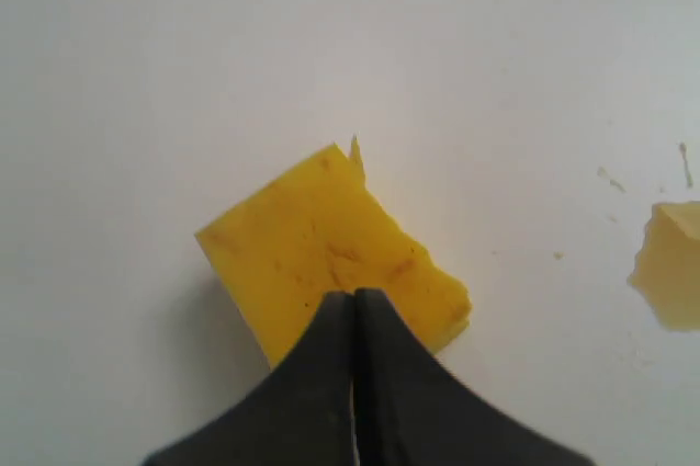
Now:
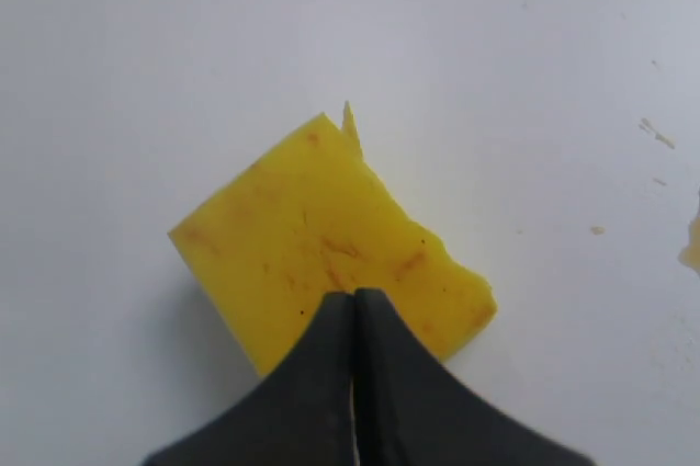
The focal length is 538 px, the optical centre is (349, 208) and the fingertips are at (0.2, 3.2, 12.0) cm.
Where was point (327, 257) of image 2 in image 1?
[330, 260]
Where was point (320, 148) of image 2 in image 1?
[330, 171]
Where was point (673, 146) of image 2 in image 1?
[624, 191]
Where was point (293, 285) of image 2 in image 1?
[300, 282]
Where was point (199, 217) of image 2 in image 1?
[222, 223]
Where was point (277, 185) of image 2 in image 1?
[291, 200]
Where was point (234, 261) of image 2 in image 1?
[250, 260]
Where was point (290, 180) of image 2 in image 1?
[303, 196]
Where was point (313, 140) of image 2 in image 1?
[324, 165]
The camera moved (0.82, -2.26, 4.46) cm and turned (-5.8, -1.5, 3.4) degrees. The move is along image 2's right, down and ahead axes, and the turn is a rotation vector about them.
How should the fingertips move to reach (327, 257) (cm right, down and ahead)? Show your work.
Match in image 1: (330, 260)
Lens distortion: small
With the camera's turn undone = (330, 260) rotated by (5.8, 1.5, -3.4) degrees = (346, 206)
Parallax in y = 206 − 257 = -51 px
Pixels from centre = 206 − 208 = -2 px
Depth = (focal length × move down − pixels from centre × move ahead) / parallax = (538 × (-2.26) − (-2) × 4.46) / (-51) = (-1215.88 − (-8.92)) / (-51) = -1206.96 / (-51) = 23.7 cm
Right of the camera = (x − centre x) × depth / focal length = (327 − 349) × 23.7 / 538 = -1.0 cm
Down from the camera = (y − centre y) × depth / focal length = (257 − 208) × 23.7 / 538 = 2.2 cm
Offset = (right, down, depth) − fingertips = (-1.0, 2.2, 23.7) − (0.2, 3.2, 12.0) = (-1.2, -1.0, 11.7) cm
Between the fingers? no
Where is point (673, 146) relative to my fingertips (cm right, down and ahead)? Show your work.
Match in image 1: (624, 191)
Lens distortion: small
With the camera's turn undone = (624, 191) rotated by (5.8, 1.5, -3.4) degrees = (642, 118)
Parallax in x = 642 − 673 = -31 px
Pixels from centre = 642 − 349 = 293 px
Depth = (focal length × move right − pixels from centre × move ahead) / parallax = (538 × 0.82 − 293 × 4.46) / (-31) = (441.16 − 1306.78) / (-31) = -865.62 / (-31) = 27.9 cm
Right of the camera ≈ 16.5 cm
Down from the camera ≈ -3.2 cm
Offset = (right, down, depth) − fingertips = (16.5, -3.2, 27.9) − (0.2, 3.2, 12.0) = (16.3, -6.4, 15.9) cm
Between the fingers? no
